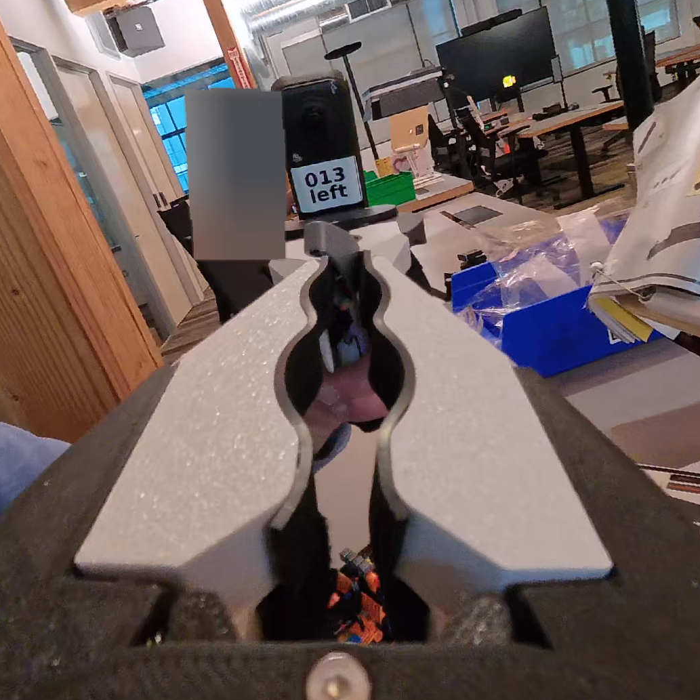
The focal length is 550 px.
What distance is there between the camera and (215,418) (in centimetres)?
8.4

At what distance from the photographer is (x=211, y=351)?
9.7 centimetres

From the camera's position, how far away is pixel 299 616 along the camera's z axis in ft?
1.325

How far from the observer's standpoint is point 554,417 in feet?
0.281

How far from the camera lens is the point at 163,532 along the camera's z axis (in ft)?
0.225

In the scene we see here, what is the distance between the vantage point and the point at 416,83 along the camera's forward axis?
1.881 meters

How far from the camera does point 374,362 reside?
109 millimetres
